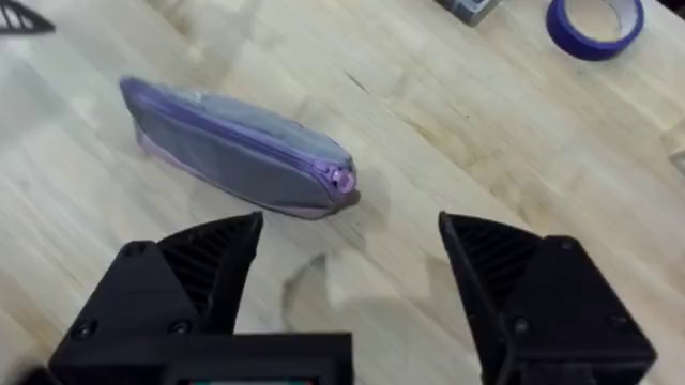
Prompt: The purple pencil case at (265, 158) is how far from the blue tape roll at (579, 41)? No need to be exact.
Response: Around 355 millimetres

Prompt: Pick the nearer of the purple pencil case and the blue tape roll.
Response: The purple pencil case

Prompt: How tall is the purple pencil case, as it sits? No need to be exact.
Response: Around 99 millimetres

